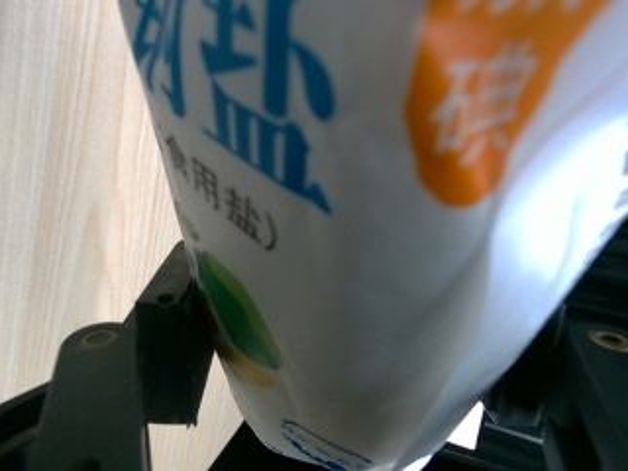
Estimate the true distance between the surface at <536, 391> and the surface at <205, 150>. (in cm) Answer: 7.1
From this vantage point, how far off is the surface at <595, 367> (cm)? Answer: 6.6
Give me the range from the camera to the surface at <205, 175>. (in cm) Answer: 5.6
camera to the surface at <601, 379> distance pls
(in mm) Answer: 63
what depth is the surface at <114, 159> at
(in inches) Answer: 8.0
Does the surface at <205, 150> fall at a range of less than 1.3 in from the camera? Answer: Nope
